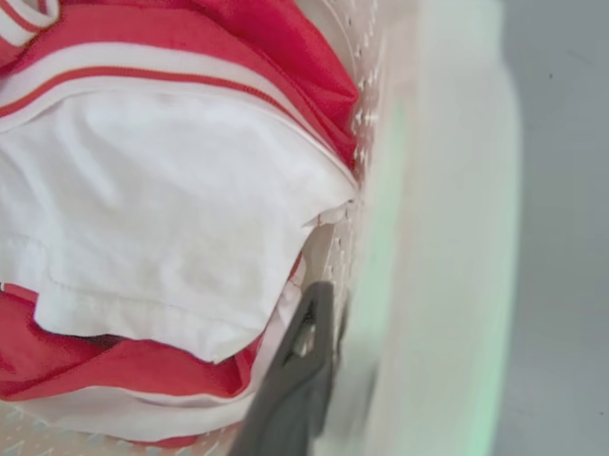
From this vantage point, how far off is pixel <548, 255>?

about 19.7 centimetres

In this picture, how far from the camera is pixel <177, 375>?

about 18.2 centimetres

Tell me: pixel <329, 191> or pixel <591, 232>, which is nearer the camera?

pixel <329, 191>

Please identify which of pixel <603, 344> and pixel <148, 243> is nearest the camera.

pixel <148, 243>

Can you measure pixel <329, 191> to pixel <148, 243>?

about 6.5 centimetres

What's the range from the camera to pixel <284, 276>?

about 17.2 centimetres

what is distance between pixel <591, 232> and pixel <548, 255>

about 2.0 centimetres

